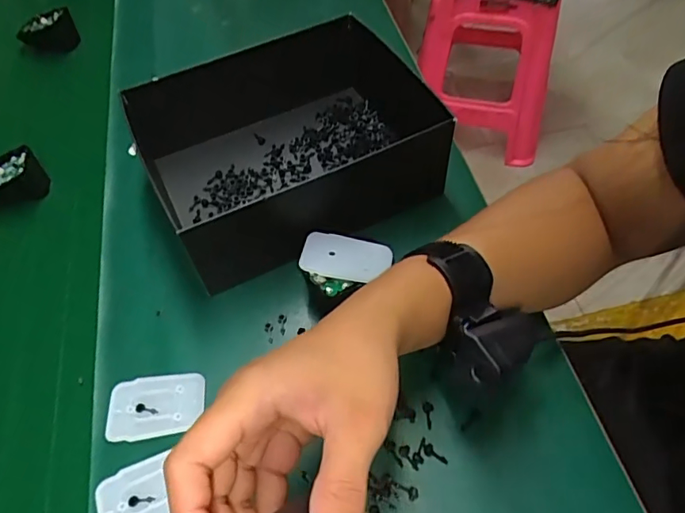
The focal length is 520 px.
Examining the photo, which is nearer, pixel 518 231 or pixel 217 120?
pixel 518 231

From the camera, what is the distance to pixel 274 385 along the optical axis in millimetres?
233

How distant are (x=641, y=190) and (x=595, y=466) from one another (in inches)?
7.49

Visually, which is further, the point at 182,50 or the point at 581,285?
the point at 182,50

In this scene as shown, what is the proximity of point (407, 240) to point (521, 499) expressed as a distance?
23.7 cm

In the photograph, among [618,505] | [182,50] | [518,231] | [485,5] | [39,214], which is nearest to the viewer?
[618,505]

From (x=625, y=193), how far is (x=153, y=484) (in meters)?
0.384

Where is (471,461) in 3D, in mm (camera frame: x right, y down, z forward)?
(85, 136, 340)

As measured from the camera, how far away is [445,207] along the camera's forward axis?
481mm

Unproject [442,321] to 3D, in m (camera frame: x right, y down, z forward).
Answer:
(0.062, 0.040, 0.316)

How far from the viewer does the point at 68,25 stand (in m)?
0.660

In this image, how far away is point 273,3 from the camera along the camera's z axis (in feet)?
2.621

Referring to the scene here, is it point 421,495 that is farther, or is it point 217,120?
point 217,120

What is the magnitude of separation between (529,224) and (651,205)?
8.1cm

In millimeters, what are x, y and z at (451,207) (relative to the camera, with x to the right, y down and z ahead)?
(103, -46, 484)

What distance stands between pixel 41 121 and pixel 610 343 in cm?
76.8

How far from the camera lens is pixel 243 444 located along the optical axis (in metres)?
0.216

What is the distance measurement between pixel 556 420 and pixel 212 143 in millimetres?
399

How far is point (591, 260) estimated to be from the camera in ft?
1.285

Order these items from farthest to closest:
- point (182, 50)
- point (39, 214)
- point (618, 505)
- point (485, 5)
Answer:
point (485, 5) → point (182, 50) → point (39, 214) → point (618, 505)

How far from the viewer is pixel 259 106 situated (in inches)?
20.88

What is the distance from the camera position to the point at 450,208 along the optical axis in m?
0.484

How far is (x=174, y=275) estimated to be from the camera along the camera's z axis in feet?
1.380
